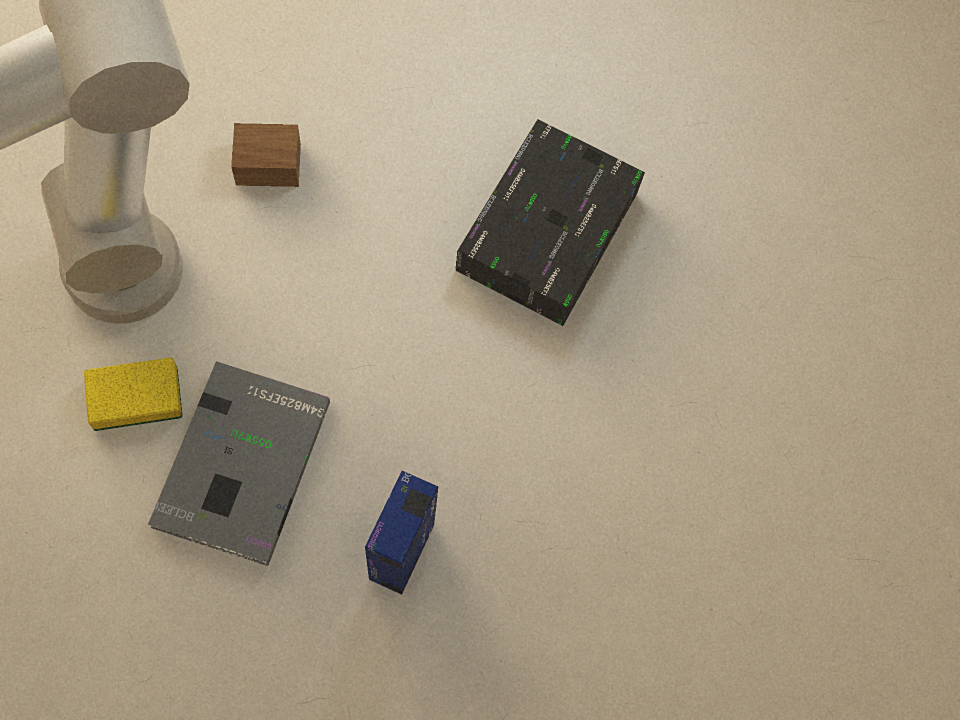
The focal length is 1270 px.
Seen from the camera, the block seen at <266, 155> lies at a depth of 1.57 m.
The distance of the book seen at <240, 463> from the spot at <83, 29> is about 0.54 m.
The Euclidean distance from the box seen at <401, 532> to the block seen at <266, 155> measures 0.55 m.
